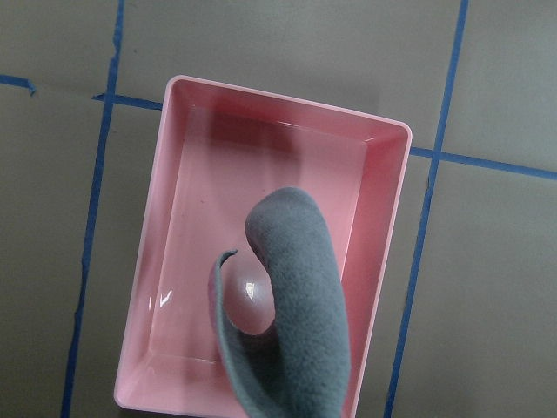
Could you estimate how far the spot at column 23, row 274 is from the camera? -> 47.0 cm.
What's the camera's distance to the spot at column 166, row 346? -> 49.2 cm.
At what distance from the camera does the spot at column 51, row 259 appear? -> 47.3 cm.
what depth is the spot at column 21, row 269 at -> 47.0 cm.
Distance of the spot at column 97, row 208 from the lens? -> 47.4 cm.
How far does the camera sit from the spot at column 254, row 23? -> 47.8 cm.
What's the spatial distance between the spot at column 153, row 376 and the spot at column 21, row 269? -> 20.0 cm.
